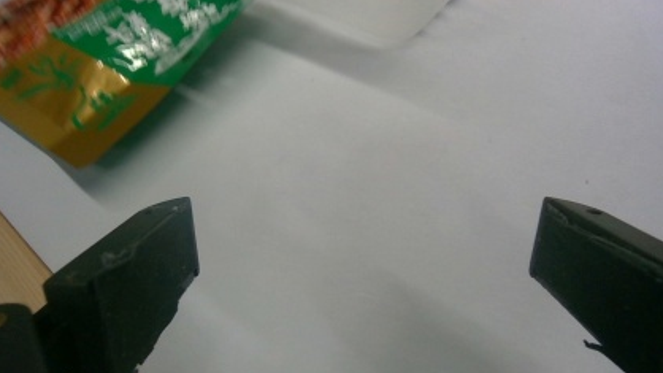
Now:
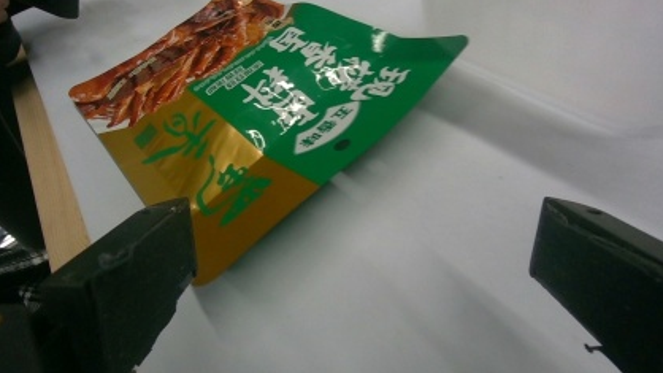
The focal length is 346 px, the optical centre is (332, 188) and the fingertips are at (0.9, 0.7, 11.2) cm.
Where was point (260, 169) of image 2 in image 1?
[127, 89]
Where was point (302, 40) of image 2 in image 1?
out of view
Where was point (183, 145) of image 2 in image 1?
[52, 81]
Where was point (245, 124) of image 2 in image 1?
[110, 59]
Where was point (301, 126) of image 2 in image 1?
[160, 56]
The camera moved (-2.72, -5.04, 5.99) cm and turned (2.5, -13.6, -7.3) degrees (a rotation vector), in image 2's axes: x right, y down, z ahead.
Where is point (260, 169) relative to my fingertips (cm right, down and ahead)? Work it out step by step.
In image 1: (127, 89)
Lens distortion: small
Corrected for the turn = (127, 89) rotated by (-2.5, 13.6, 7.3) degrees = (239, 96)
Disparity in y = 96 − 169 = -73 px
Pixels from centre = 96 − 188 = -92 px
Depth = (focal length × move down − pixels from centre × move ahead) ÷ disparity = (346 × (-5.04) − (-92) × 5.99) ÷ (-73) = (-1743.84 − (-551.08)) ÷ (-73) = -1192.76 ÷ (-73) = 16.3 cm
Right of the camera = (x − centre x) × depth ÷ focal length = (260 − 332) × 16.3 ÷ 346 = -3.4 cm
Down from the camera = (y − centre y) × depth ÷ focal length = (169 − 188) × 16.3 ÷ 346 = -0.9 cm
Offset = (right, down, depth) − fingertips = (-3.4, -0.9, 16.3) − (0.9, 0.7, 11.2) = (-4.3, -1.6, 5.1) cm
Is that point where the fingertips would close? no
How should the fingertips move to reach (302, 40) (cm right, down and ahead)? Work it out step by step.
In image 1: out of view, so can't triangulate
Depth ≈ 21.4 cm
Right of the camera = (x − centre x) × depth ÷ focal length = (302 − 332) × 21.4 ÷ 346 = -1.9 cm
Down from the camera = (y − centre y) × depth ÷ focal length = (40 − 188) × 21.4 ÷ 346 = -9.2 cm
Offset = (right, down, depth) − fingertips = (-1.9, -9.2, 21.4) − (0.9, 0.7, 11.2) = (-2.8, -9.9, 10.2) cm
Is that point where the fingertips would close? no
